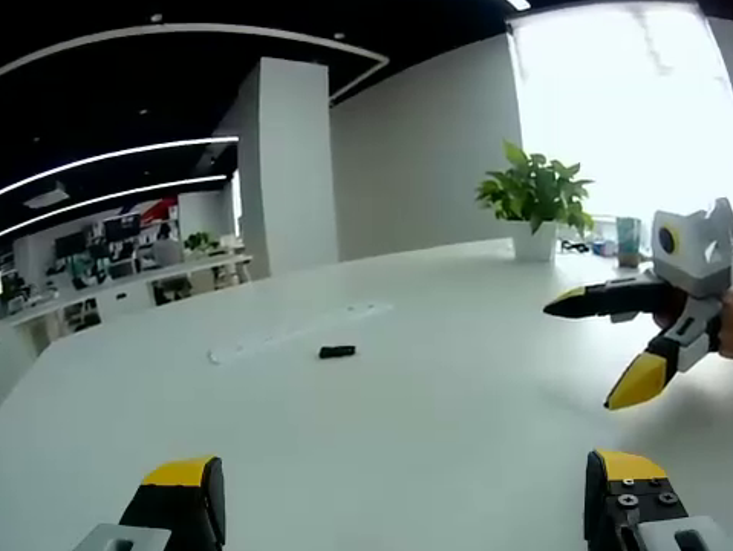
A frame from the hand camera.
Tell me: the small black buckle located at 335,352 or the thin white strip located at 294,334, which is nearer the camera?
the small black buckle

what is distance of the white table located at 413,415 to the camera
~23.8 cm

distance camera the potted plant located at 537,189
~80.0 cm

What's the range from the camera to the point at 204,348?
~43.4 cm

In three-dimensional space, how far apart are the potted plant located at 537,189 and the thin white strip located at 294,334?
~75.1 cm

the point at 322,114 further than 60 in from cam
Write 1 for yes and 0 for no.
1

